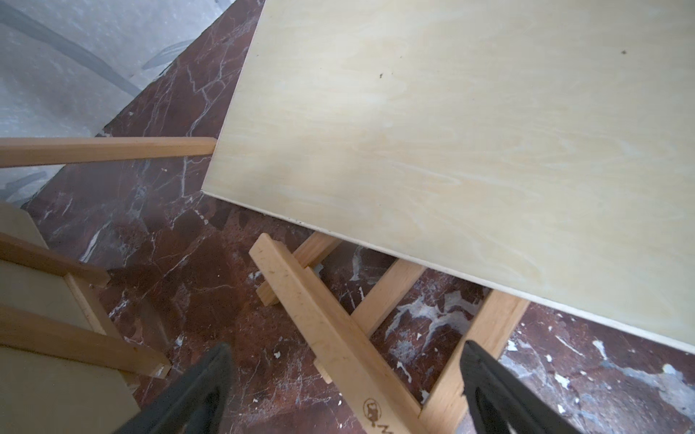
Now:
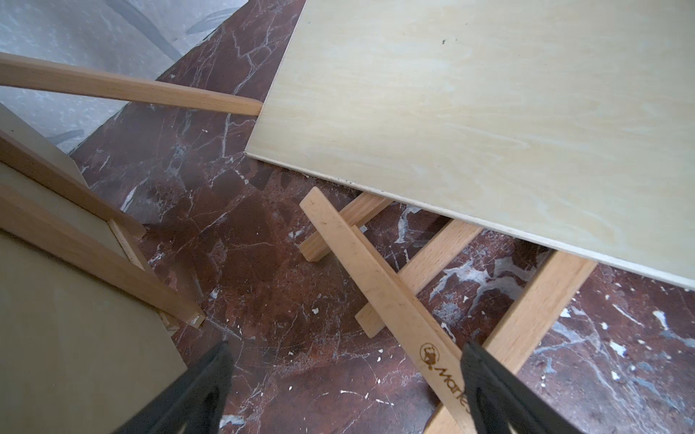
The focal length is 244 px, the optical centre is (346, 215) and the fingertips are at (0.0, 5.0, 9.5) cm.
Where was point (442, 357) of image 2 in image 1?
[384, 413]
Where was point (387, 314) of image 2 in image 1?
[333, 368]
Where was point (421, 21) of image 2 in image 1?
[360, 54]
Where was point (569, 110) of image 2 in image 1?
[495, 146]
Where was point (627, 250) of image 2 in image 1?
[551, 290]
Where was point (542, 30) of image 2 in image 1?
[470, 64]
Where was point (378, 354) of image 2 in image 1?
[338, 397]
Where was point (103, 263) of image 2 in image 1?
[40, 336]
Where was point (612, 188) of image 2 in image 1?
[533, 229]
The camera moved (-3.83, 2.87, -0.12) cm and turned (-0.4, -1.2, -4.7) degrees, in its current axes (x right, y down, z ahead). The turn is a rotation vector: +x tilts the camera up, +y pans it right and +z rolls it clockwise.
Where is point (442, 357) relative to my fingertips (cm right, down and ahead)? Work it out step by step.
Same point in image 1: (384, 413)
Lens distortion: small
Corrected for the turn = (384, 413) rotated by (0.4, 1.2, 4.7) degrees = (373, 413)
Disparity in x = 373 - 442 = -69 px
Pixels from centre = 373 - 346 = 27 px
Depth = (focal length · move right - pixels from centre · move ahead) / disparity = (244 · (-3.83) - 27 · (-0.12)) / (-69) = (-934.52 - (-3.24)) / (-69) = -931.28 / (-69) = 13.5 cm
Right of the camera ≈ 5.4 cm
Down from the camera ≈ 7.4 cm
From the fingertips = (right, down, depth) - fingertips = (5.4, 7.4, 13.5) - (0.0, 5.0, 9.5) = (5.4, 2.4, 4.0) cm
Would closing now pinch that exact spot? no
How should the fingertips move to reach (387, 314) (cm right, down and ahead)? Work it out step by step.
Same point in image 1: (333, 368)
Lens distortion: small
Corrected for the turn = (333, 368) rotated by (0.4, 1.2, 4.7) degrees = (326, 364)
Disparity in x = 326 - 387 = -61 px
Pixels from centre = 326 - 346 = -20 px
Depth = (focal length · move right - pixels from centre · move ahead) / disparity = (244 · (-3.83) - (-20) · (-0.12)) / (-61) = (-934.52 - 2.4) / (-61) = -936.92 / (-61) = 15.4 cm
Right of the camera ≈ 2.6 cm
Down from the camera ≈ 5.8 cm
From the fingertips = (right, down, depth) - fingertips = (2.6, 5.8, 15.4) - (0.0, 5.0, 9.5) = (2.6, 0.8, 5.9) cm
Would closing now pinch that exact spot? no
